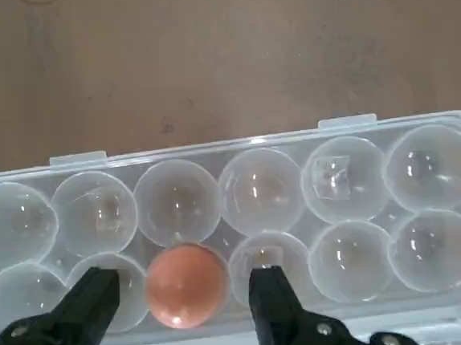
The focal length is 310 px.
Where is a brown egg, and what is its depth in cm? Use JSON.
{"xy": [186, 280], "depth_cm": 15.9}
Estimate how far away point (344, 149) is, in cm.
17.4
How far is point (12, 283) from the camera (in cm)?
18.5
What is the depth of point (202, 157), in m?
0.170
